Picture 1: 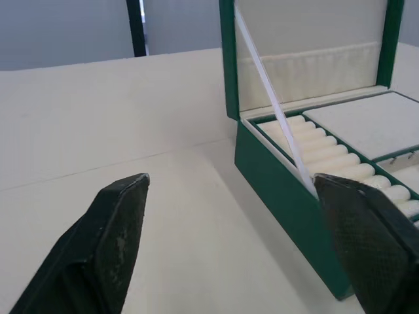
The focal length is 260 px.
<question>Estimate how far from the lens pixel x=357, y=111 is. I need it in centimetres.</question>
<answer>27.9 cm</answer>
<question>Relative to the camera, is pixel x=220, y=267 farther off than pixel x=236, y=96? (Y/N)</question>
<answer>N</answer>
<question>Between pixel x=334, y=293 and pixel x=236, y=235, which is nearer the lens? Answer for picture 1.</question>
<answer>pixel x=334, y=293</answer>
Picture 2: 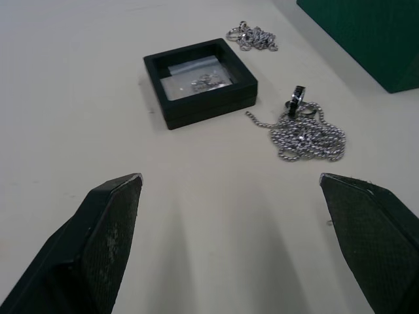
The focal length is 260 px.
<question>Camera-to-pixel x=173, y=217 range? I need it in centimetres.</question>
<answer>13.6 cm</answer>
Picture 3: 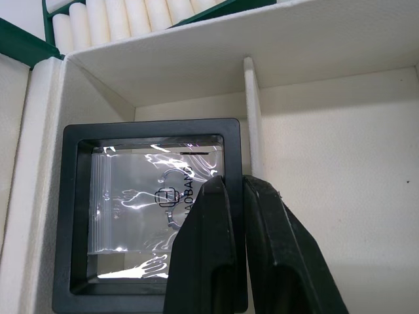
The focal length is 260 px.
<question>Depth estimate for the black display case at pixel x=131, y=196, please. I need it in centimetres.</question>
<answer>10.0 cm</answer>
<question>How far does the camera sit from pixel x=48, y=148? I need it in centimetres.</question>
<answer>10.3 cm</answer>
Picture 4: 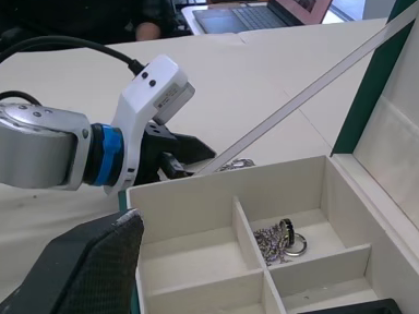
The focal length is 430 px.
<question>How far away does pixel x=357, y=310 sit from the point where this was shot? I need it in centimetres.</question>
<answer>25.0 cm</answer>
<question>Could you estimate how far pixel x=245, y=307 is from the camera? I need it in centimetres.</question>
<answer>28.0 cm</answer>
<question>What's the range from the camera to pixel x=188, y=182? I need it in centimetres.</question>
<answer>32.0 cm</answer>
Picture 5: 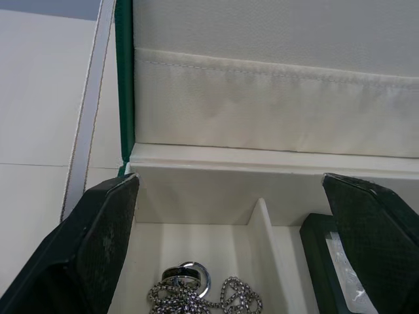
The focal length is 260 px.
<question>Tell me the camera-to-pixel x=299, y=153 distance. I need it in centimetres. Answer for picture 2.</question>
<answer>15.5 cm</answer>
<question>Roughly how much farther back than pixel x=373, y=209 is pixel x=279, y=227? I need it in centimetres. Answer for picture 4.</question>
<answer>4.7 cm</answer>
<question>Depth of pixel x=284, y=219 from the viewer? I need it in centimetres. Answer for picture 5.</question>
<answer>17.5 cm</answer>
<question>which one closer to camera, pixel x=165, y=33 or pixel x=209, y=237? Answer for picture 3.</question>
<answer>pixel x=209, y=237</answer>
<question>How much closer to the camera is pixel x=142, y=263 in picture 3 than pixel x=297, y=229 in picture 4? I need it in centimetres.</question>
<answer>24.0 cm</answer>
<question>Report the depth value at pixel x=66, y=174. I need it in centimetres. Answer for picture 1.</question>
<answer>29.3 cm</answer>
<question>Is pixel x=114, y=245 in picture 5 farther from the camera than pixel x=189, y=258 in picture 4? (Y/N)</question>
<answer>N</answer>
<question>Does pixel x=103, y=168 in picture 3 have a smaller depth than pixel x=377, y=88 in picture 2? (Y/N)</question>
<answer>Y</answer>
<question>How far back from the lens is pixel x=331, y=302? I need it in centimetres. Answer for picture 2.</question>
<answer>10.4 cm</answer>
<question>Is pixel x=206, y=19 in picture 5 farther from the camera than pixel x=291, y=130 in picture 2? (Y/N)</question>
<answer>N</answer>
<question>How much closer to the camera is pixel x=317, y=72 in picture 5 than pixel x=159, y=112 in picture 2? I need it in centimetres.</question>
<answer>4.4 cm</answer>
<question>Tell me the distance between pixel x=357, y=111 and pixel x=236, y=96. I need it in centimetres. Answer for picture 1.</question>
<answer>13.7 cm</answer>
